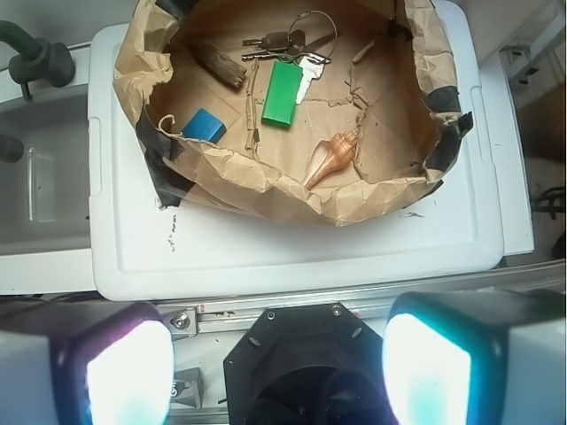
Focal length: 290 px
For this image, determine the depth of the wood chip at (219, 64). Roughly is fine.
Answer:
291 mm
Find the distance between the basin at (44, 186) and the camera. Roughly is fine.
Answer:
300 mm
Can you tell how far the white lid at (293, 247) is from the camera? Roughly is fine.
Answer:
287 mm
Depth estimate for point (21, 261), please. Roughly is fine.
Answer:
294 mm
